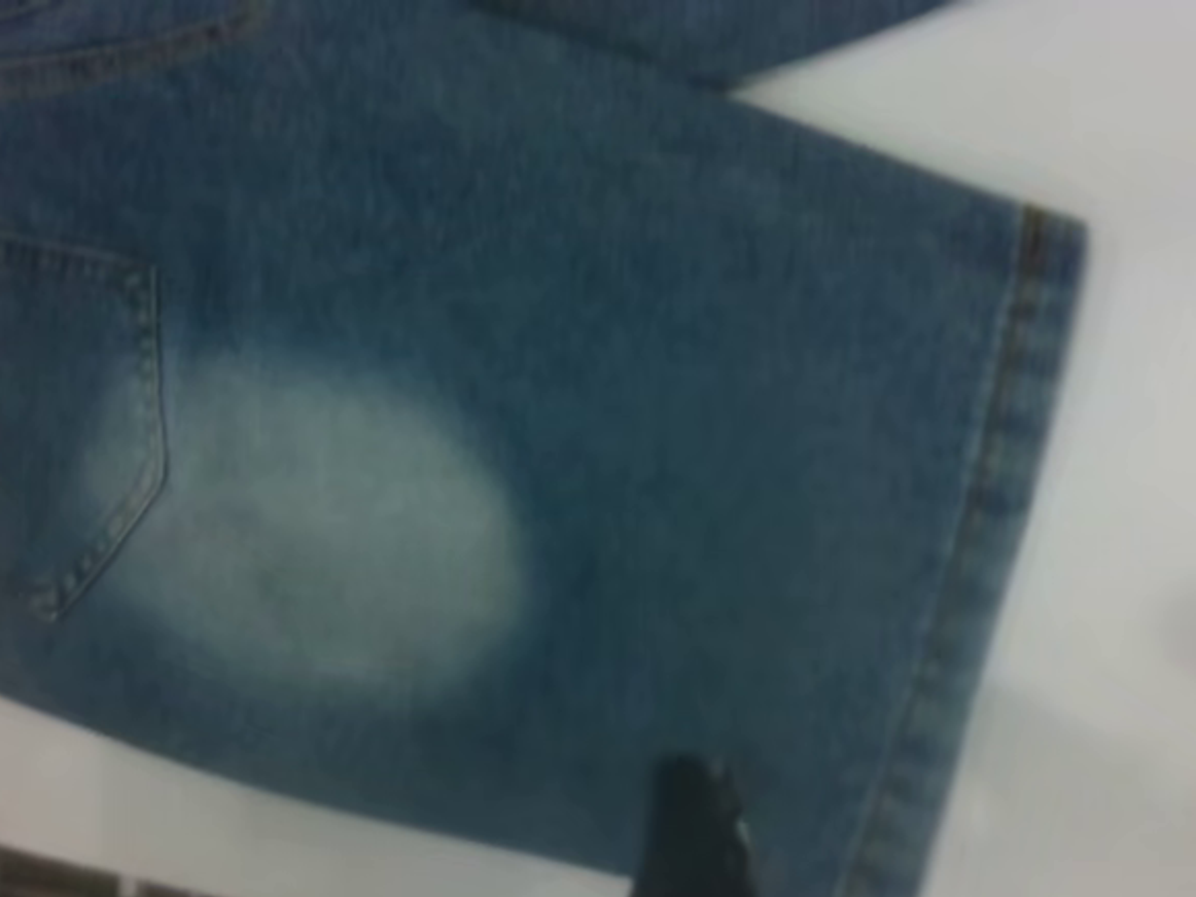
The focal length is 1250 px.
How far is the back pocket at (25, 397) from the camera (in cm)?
41.6
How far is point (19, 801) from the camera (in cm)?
43.2
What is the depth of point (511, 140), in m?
0.37
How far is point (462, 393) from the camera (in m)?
0.37
